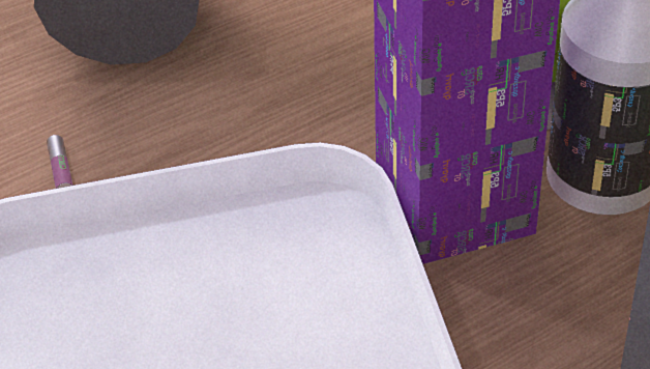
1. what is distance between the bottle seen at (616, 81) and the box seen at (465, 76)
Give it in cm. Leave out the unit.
9.7
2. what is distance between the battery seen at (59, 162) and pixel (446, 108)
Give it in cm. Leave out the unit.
26.6
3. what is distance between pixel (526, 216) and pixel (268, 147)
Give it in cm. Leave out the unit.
17.4
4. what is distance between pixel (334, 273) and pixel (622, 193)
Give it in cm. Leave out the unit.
17.6
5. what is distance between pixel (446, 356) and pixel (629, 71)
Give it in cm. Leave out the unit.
18.3
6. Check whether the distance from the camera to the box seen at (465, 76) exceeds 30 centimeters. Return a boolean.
True
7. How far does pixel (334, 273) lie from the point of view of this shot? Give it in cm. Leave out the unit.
82.7
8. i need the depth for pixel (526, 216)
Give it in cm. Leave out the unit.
83.2
